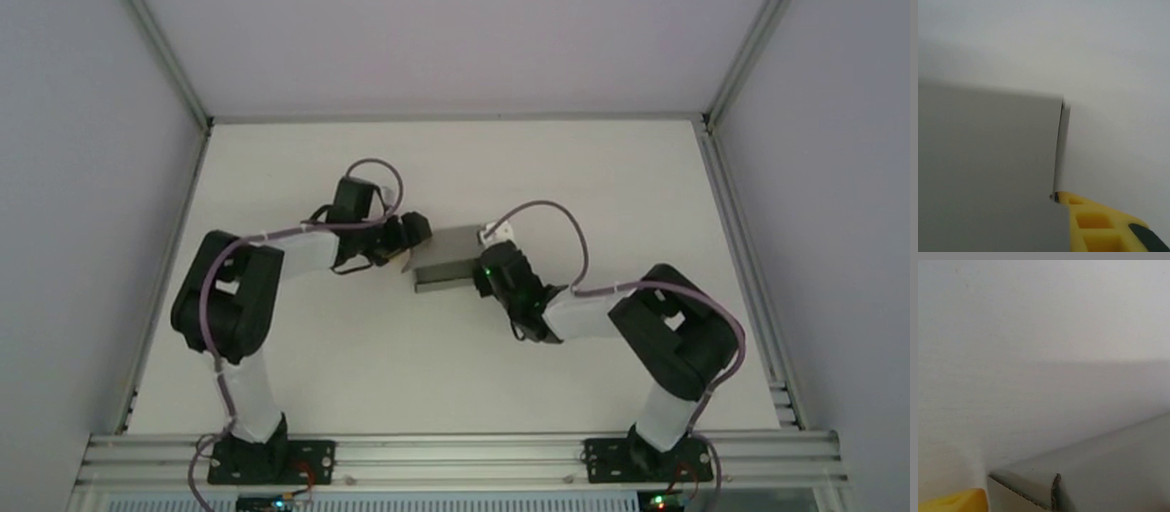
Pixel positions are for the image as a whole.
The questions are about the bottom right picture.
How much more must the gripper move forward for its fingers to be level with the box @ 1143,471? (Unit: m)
Approximately 0.008 meters.
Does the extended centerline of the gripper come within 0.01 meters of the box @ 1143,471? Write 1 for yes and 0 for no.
0
